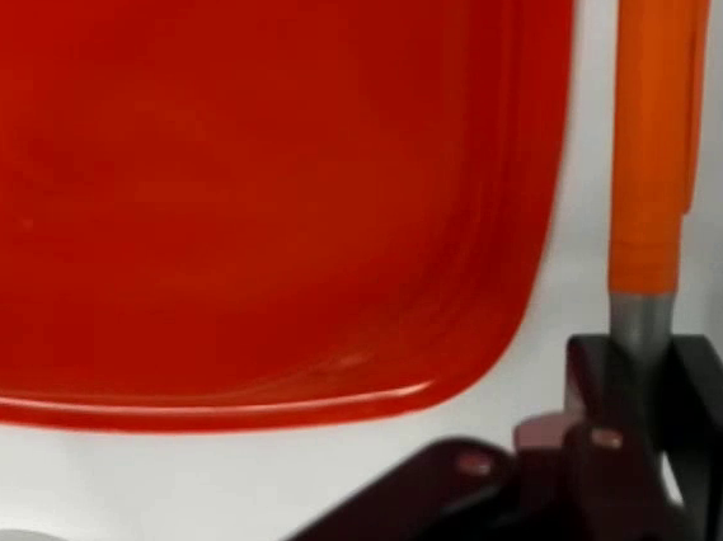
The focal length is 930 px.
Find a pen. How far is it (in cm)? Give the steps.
Pixel: (649, 89)
Edge pixels: (614, 135), (698, 140)
Size in the image = sqrt((698 - 614)**2 + (140 - 135)**2) = 84 px
Actual size ~ 1.4 cm
Depth = focal length * actual size / size in the image = 930 * 1.4 / 84 = 15.5 cm
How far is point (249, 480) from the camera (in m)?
0.312
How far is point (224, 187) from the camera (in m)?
0.249
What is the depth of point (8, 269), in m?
0.264
